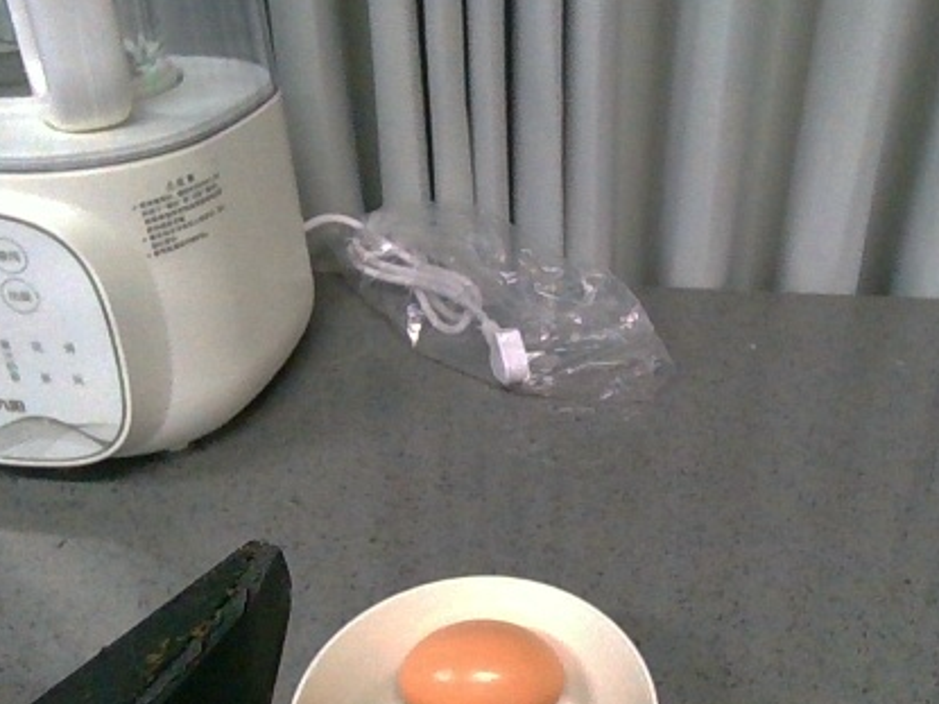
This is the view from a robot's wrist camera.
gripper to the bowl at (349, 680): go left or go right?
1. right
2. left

2.

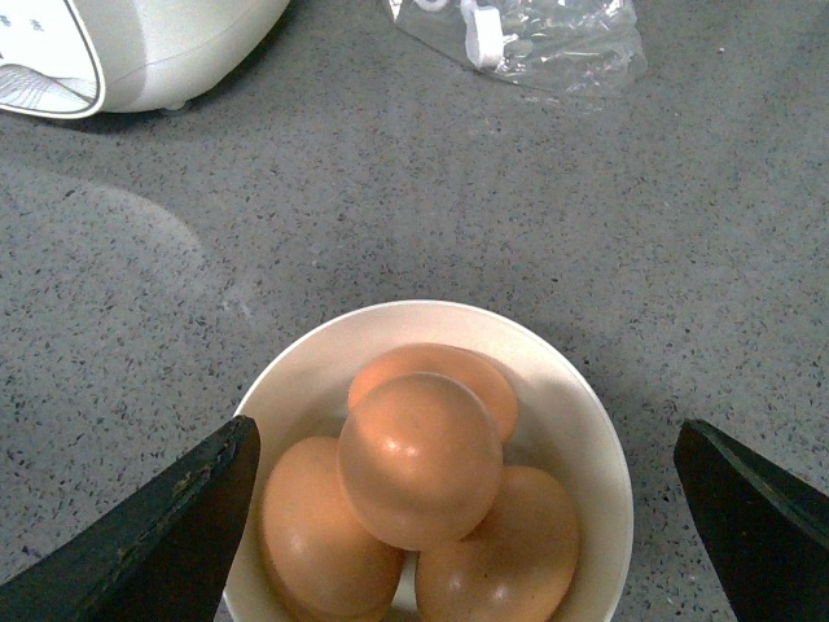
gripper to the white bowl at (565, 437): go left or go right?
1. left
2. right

2.

